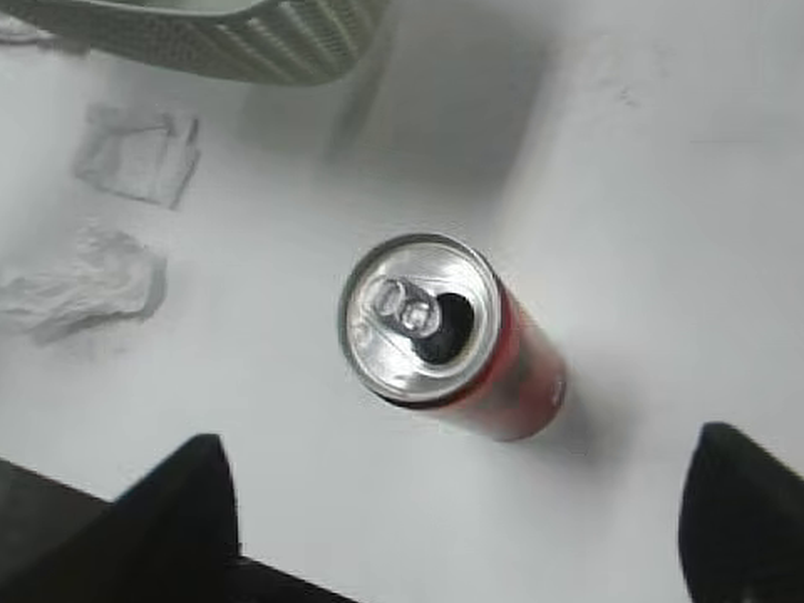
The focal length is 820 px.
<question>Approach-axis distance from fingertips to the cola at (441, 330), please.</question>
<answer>12.7 cm</answer>
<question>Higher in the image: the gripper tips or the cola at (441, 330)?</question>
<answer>the cola at (441, 330)</answer>
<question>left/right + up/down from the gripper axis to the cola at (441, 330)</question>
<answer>0.4 cm left, then 3.2 cm down</answer>
